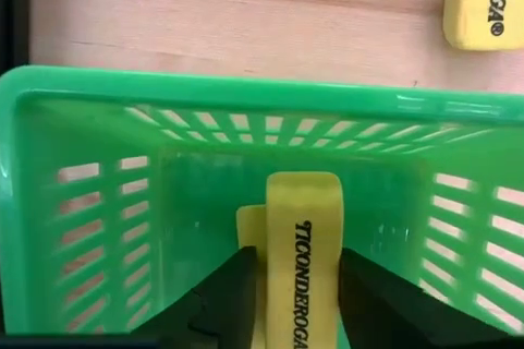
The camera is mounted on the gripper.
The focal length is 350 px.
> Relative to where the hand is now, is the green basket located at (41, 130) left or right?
left
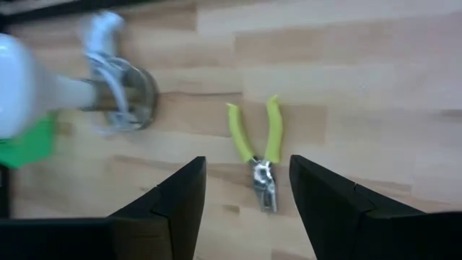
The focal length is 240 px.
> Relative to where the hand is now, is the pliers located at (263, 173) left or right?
right
